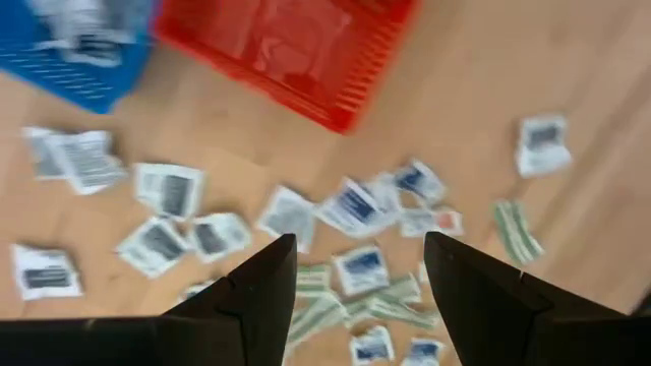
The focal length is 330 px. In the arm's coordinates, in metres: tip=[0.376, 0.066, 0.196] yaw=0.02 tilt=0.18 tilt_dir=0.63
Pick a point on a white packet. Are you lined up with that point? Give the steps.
White packet: at (46, 276)
Going straight down, the gripper lands at: (308, 154)
Offset right in the picture ≈ -0.242 m
Offset up in the picture ≈ -0.104 m
Picture right, in the arm's axes = (cos(yaw), sin(yaw)) = (cos(0.02), sin(0.02)) = (1.000, 0.020)
Picture up, in the arm's axes = (-sin(yaw), cos(yaw)) = (-0.020, 1.000)
Move = offset right × picture right + offset up × picture up = -0.242 × (1.000, 0.020) + (-0.104) × (-0.020, 1.000) = (-0.240, -0.109) m
Goal = tip + move = (0.376, 0.066) + (-0.240, -0.109) = (0.136, -0.043) m
Length of the move = √((-0.240)² + (-0.109)²) = 0.264 m
Lined up (within 0.02 m)? 0.264 ≥ 0.02, so no
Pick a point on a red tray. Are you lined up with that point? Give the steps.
Red tray: at (308, 49)
Going straight down, the gripper lands at: (308, 154)
Offset right in the picture ≈ 0.002 m
Offset up in the picture ≈ 0.090 m
Picture right, in the arm's axes = (cos(yaw), sin(yaw)) = (cos(0.02), sin(0.02)) = (1.000, 0.020)
Picture up, in the arm's axes = (-sin(yaw), cos(yaw)) = (-0.020, 1.000)
Move = offset right × picture right + offset up × picture up = 0.002 × (1.000, 0.020) + 0.090 × (-0.020, 1.000) = (0.000, 0.090) m
Goal = tip + move = (0.376, 0.066) + (0.000, 0.090) = (0.376, 0.156) m
Length of the move = √(0.000² + 0.090²) = 0.090 m
Lined up (within 0.02 m)? 0.090 ≥ 0.02, so no
